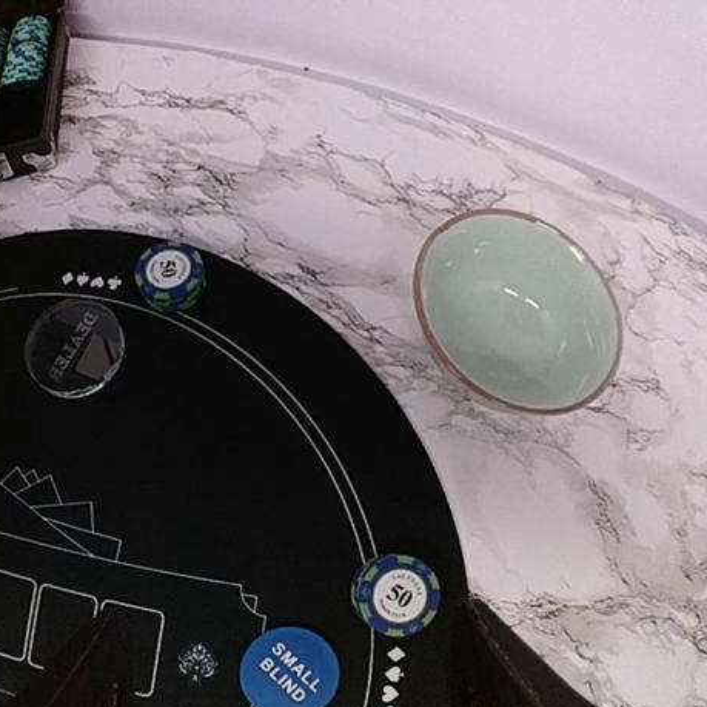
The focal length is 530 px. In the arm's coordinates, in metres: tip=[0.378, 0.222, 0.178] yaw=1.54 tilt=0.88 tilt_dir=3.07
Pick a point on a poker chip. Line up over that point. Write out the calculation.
Poker chip: at (395, 589)
Spot straight below the gripper: (278, 610)
Error right in the picture ≈ 0.055 m
Error up in the picture ≈ 0.009 m
Picture right, in the arm's axes = (cos(yaw), sin(yaw)) = (cos(1.54), sin(1.54)) = (0.031, 1.000)
Picture up, in the arm's axes = (-sin(yaw), cos(yaw)) = (-1.000, 0.031)
Move = error right × picture right + error up × picture up = 0.055 × (0.031, 1.000) + 0.009 × (-1.000, 0.031) = (-0.007, 0.055) m
New position = tip + move = (0.378, 0.222) + (-0.007, 0.055) = (0.371, 0.277) m
Length of the move = √((-0.007)² + 0.055²) = 0.055 m
Lined up before the move (within 0.02 m)? 0.055 ≥ 0.02, so no
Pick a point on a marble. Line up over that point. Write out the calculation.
Marble: at (627, 522)
Spot straight below the gripper: (278, 610)
Error right in the picture ≈ 0.211 m
Error up in the picture ≈ 0.030 m
Picture right, in the arm's axes = (cos(yaw), sin(yaw)) = (cos(1.54), sin(1.54)) = (0.031, 1.000)
Picture up, in the arm's axes = (-sin(yaw), cos(yaw)) = (-1.000, 0.031)
Move = error right × picture right + error up × picture up = 0.211 × (0.031, 1.000) + 0.030 × (-1.000, 0.031) = (-0.023, 0.212) m
New position = tip + move = (0.378, 0.222) + (-0.023, 0.212) = (0.355, 0.434) m
Length of the move = √((-0.023)² + 0.212²) = 0.213 m
Lined up before the move (within 0.02 m)? 0.213 ≥ 0.02, so no
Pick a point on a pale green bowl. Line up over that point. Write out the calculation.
Pale green bowl: at (518, 308)
Spot straight below the gripper: (278, 610)
Error right in the picture ≈ 0.140 m
Error up in the picture ≈ 0.156 m
Picture right, in the arm's axes = (cos(yaw), sin(yaw)) = (cos(1.54), sin(1.54)) = (0.031, 1.000)
Picture up, in the arm's axes = (-sin(yaw), cos(yaw)) = (-1.000, 0.031)
Move = error right × picture right + error up × picture up = 0.140 × (0.031, 1.000) + 0.156 × (-1.000, 0.031) = (-0.152, 0.145) m
New position = tip + move = (0.378, 0.222) + (-0.152, 0.145) = (0.226, 0.367) m
Length of the move = √((-0.152)² + 0.145²) = 0.210 m
Lined up before the move (within 0.02 m)? 0.210 ≥ 0.02, so no
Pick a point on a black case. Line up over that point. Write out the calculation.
Black case: at (3, 139)
Spot straight below the gripper: (278, 610)
Error right in the picture ≈ -0.199 m
Error up in the picture ≈ 0.297 m
Picture right, in the arm's axes = (cos(yaw), sin(yaw)) = (cos(1.54), sin(1.54)) = (0.031, 1.000)
Picture up, in the arm's axes = (-sin(yaw), cos(yaw)) = (-1.000, 0.031)
Move = error right × picture right + error up × picture up = -0.199 × (0.031, 1.000) + 0.297 × (-1.000, 0.031) = (-0.303, -0.190) m
New position = tip + move = (0.378, 0.222) + (-0.303, -0.190) = (0.075, 0.032) m
Length of the move = √((-0.303)² + (-0.190)²) = 0.358 m
Lined up before the move (within 0.02 m)? 0.358 ≥ 0.02, so no
